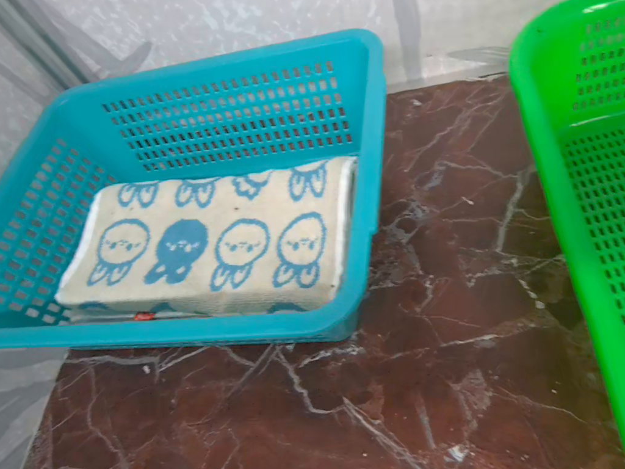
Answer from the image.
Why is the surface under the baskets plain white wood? It isn't; the surface is dark reddish-brown with pale marble-like veins.
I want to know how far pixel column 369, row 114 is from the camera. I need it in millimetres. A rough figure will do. 309
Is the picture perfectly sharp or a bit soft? A bit soft
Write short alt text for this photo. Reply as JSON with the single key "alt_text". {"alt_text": "A folded cloth with a cartoon animal pattern in a plastic basket, next to part of another basket on a marbled surface."}
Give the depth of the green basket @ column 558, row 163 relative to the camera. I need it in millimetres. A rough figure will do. 238
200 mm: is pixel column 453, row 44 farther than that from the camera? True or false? true
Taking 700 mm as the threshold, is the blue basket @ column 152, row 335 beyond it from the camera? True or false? false
